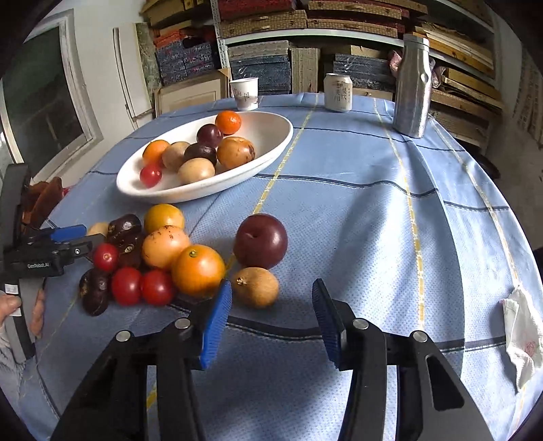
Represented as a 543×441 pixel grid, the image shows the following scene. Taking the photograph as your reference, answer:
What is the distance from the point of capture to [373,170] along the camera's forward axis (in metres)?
0.230

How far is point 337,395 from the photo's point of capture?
82 millimetres

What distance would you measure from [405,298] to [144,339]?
0.155 meters

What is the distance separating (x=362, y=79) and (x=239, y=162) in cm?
123.2

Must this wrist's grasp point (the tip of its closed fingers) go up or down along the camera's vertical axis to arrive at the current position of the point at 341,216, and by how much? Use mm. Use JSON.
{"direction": "up", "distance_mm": 50}

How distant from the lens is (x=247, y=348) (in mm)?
114

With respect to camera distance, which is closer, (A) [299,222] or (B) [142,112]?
(A) [299,222]

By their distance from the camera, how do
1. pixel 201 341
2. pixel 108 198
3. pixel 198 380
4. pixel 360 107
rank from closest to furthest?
pixel 201 341 < pixel 198 380 < pixel 108 198 < pixel 360 107

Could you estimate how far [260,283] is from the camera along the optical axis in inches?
4.75

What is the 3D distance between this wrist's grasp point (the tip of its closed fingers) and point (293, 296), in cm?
1.7

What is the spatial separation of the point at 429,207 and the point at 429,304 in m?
0.110

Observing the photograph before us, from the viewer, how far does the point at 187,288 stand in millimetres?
120

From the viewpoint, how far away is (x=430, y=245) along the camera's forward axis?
14.4 cm

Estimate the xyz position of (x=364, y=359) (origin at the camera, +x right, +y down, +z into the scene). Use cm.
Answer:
(3.0, 4.1, 5.4)

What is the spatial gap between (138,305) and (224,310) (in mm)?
96

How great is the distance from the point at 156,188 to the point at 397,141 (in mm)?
384

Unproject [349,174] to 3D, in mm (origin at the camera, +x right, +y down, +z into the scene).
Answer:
(90, -66, 227)

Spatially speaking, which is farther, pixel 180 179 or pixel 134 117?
pixel 134 117

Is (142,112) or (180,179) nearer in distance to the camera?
(180,179)

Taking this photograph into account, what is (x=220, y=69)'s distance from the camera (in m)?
1.003

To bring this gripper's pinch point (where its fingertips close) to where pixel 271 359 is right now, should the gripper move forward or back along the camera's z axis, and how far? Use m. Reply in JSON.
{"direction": "back", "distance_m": 0.022}

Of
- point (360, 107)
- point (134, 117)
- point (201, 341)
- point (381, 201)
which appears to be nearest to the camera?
point (201, 341)

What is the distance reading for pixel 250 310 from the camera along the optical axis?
0.132 meters

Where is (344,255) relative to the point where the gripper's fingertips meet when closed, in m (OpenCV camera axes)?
(0.054, -0.018, 0.024)

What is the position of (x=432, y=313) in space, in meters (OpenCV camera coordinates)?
(0.113, 0.058, 0.108)

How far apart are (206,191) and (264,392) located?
17.0 centimetres

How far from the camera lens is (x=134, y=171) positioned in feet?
0.848
